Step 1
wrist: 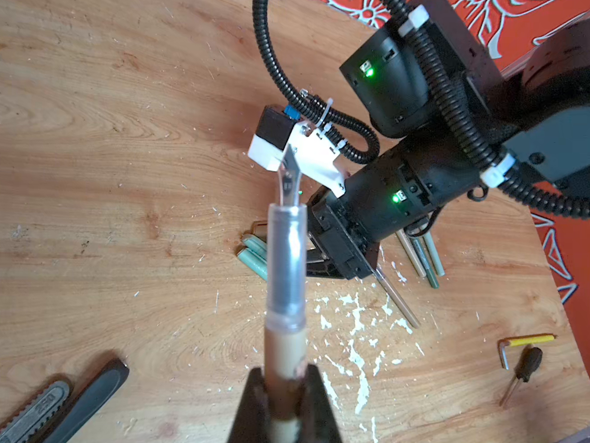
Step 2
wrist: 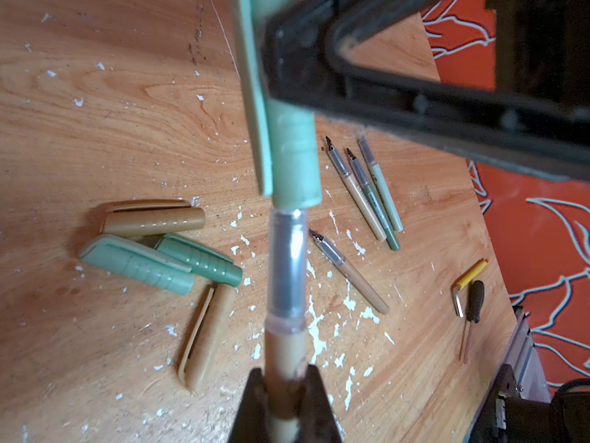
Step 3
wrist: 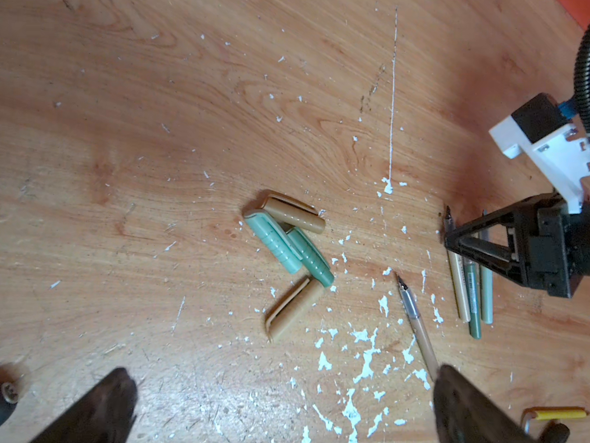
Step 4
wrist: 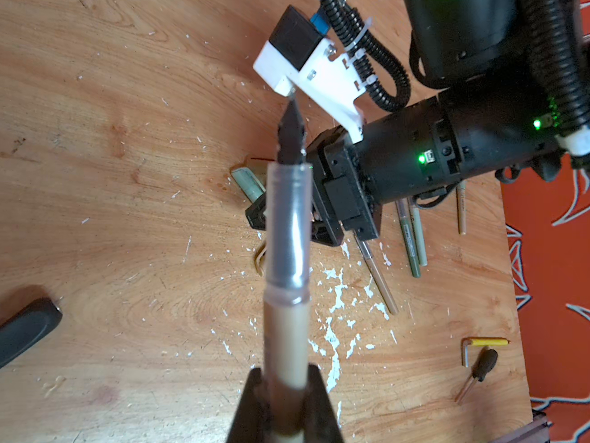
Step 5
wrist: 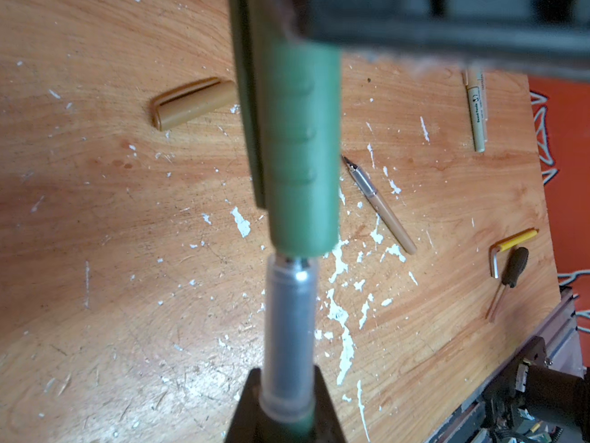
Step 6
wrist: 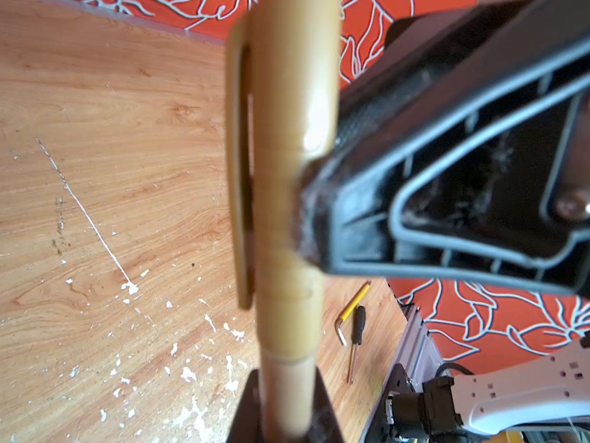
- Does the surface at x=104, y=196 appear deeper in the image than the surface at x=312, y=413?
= yes
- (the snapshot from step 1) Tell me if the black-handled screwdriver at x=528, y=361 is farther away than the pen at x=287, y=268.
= yes
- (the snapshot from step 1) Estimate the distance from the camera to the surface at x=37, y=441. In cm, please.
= 20.4
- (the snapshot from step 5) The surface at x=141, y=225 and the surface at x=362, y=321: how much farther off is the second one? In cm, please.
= 10.5
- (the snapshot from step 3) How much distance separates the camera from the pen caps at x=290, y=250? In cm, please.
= 23.8
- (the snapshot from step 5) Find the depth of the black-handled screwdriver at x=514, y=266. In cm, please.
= 45.4
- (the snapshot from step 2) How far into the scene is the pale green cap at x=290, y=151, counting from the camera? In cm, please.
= 7.0
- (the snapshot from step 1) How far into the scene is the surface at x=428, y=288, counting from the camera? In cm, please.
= 46.8
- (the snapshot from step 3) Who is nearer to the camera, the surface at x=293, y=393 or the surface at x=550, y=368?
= surface at x=293, y=393
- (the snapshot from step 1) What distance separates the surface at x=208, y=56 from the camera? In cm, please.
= 38.9
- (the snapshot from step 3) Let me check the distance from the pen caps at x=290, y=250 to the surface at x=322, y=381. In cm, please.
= 11.4
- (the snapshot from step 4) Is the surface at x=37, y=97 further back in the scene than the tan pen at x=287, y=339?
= yes
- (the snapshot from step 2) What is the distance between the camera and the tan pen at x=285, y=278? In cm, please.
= 7.4
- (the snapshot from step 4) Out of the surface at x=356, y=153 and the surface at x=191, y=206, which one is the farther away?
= surface at x=191, y=206
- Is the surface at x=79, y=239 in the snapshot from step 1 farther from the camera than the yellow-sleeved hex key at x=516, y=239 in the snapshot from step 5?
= no
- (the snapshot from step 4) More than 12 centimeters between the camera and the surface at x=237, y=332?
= yes
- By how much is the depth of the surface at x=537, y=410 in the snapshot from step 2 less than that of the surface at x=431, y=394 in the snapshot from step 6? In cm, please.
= 6.7
